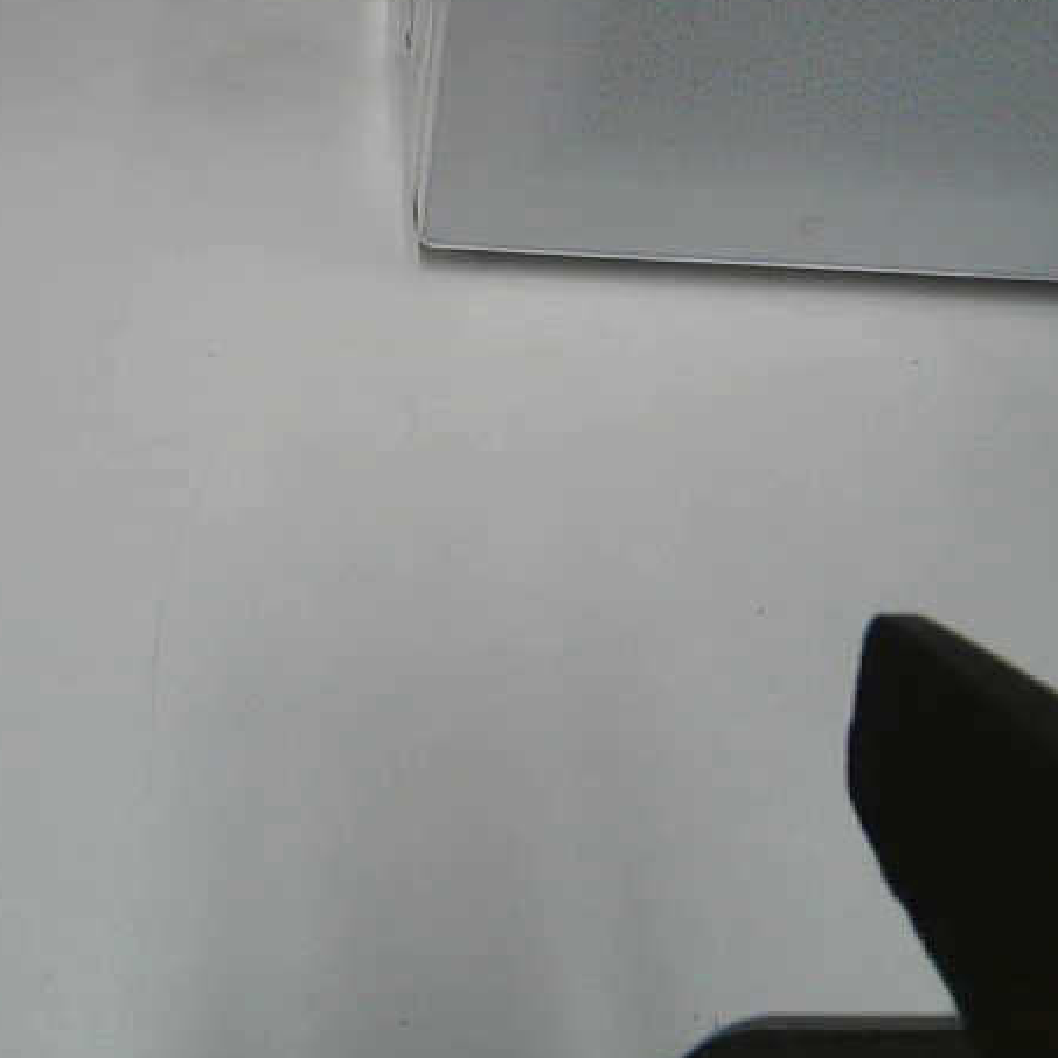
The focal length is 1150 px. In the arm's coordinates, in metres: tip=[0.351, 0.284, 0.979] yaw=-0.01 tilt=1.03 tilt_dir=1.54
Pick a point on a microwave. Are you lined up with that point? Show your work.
Microwave: pixel (785, 89)
Where the gripper would land if lowered vertically: below the picture
Error right in the picture ~ 0.163 m
Error up in the picture ~ 0.358 m
Picture right, in the arm's axes = (cos(yaw), sin(yaw)) = (cos(-0.01), sin(-0.01)) = (1.000, -0.010)
Picture up, in the arm's axes = (-sin(yaw), cos(yaw)) = (0.010, 1.000)
Move = error right * picture right + error up * picture up = 0.163 * (1.000, -0.010) + 0.358 * (0.010, 1.000) = (0.167, 0.356) m
Target = tip + move = (0.351, 0.284) + (0.167, 0.356) = (0.518, 0.640) m
Length of the move = sqrt(0.167**2 + 0.356**2) = 0.393 m
Lined up (within 0.02 m)? 0.393 >= 0.02, so no
